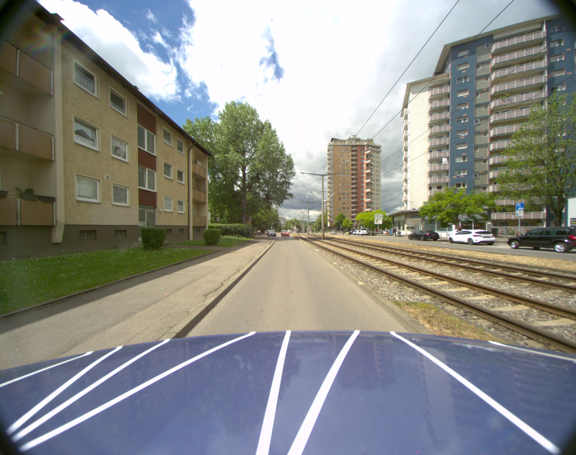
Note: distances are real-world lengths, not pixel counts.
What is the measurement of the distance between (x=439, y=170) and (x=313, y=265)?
49.7m

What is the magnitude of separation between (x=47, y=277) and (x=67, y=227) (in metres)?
5.12

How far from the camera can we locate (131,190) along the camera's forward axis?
12862 mm

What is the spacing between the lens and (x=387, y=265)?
9.46 m

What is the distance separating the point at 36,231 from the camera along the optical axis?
8.16m

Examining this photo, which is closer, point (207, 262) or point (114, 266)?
point (114, 266)

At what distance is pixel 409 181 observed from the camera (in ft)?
166

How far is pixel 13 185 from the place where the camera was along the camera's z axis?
8191mm

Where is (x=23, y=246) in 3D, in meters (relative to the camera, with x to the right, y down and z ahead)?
(-10.21, 0.64, 7.77)

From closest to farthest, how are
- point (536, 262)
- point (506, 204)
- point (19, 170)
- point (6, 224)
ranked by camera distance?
point (6, 224), point (19, 170), point (536, 262), point (506, 204)

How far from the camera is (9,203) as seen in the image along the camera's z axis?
7.25 meters

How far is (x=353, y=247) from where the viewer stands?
18.8 metres

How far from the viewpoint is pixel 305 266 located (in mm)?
8898

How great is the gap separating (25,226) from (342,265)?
41.5 feet

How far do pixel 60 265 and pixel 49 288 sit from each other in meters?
3.00

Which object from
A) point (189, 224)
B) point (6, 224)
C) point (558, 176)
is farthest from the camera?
point (558, 176)

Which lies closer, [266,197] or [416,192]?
[266,197]

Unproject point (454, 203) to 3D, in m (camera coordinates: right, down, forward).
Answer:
(17.82, -2.78, 21.81)

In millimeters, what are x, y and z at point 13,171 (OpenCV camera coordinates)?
(-11167, -2359, 8177)

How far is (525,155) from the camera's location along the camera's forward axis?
31152 mm

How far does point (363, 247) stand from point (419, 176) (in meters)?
40.4

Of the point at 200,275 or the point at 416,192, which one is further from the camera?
the point at 416,192

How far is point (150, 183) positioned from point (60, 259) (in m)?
8.79
